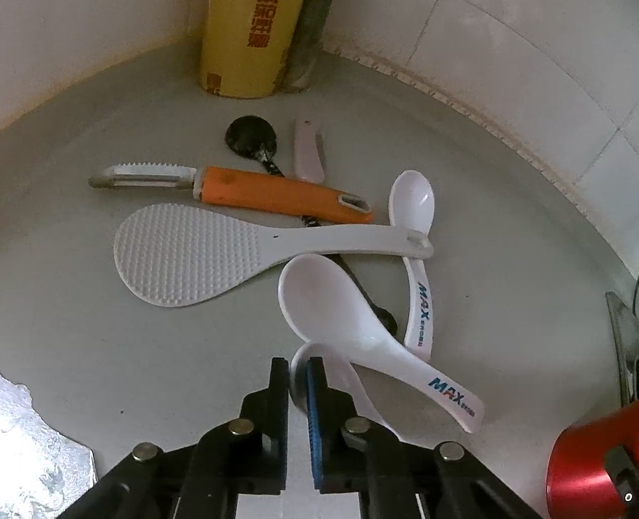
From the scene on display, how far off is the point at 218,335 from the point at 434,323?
0.394 feet

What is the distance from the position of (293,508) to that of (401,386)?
75 mm

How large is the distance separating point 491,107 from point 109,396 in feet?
1.458

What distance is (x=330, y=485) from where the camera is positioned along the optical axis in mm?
61

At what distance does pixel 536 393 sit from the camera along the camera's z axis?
0.167 metres

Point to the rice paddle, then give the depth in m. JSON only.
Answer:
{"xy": [194, 259], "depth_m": 0.141}

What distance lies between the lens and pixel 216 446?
6.3 cm

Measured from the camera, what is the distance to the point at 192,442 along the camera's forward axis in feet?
0.319

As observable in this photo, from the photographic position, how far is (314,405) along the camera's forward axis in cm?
8.7

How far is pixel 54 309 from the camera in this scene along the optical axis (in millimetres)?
104

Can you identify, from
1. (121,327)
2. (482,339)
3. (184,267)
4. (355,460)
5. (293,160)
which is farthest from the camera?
(293,160)

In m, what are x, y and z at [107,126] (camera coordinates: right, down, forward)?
(-0.161, -0.109, 0.185)

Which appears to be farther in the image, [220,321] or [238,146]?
[238,146]

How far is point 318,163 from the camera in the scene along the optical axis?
0.213 metres

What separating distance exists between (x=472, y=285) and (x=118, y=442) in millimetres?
226

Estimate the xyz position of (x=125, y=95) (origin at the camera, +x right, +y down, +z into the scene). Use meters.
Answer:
(-0.156, -0.143, 0.196)

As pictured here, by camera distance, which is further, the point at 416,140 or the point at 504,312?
the point at 416,140

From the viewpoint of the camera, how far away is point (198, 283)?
136 mm
